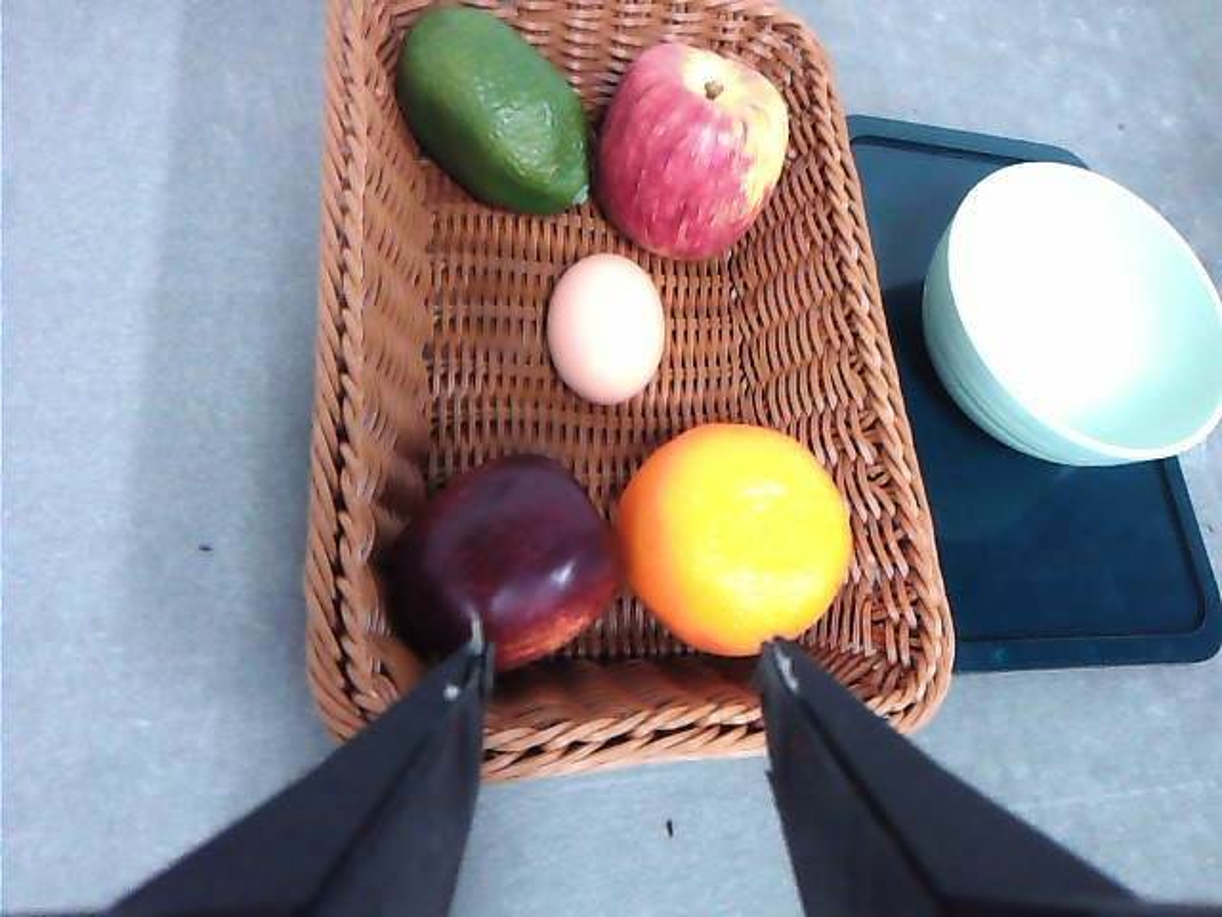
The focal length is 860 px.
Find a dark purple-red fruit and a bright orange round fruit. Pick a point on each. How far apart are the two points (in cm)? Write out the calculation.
Dark purple-red fruit: pixel (510, 549), depth: about 24.4 cm
Bright orange round fruit: pixel (736, 539), depth: about 26.5 cm
Difference across the image: about 6.6 cm
Depth difference = 26.5 - 24.4 = 2.1 cm
Total distance = sqrt(difference across the image^2 + depth difference^2) = sqrt(6.6^2 + 2.1^2) = 6.9 cm
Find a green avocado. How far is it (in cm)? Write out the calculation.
Location: (493, 113)
Opposite edges: (446, 168), (545, 60)
Span in pixels = sqrt((545 - 446)^2 + (168 - 60)^2) = 147 px
True span: about 5.4 cm
Depth = focal length * true span / span in pixels = 860 * 5.4 / 147 = 31.6 cm
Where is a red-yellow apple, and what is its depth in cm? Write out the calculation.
Location: (694, 142)
Opposite edges: (653, 250), (725, 57)
Span in pixels = sqrt((725 - 653)^2 + (250 - 57)^2) = 206 px
True span: about 7.5 cm
Depth = focal length * true span / span in pixels = 860 * 7.5 / 206 = 31.3 cm
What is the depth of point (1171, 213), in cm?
49.2
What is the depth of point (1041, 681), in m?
0.36
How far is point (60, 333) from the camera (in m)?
0.30
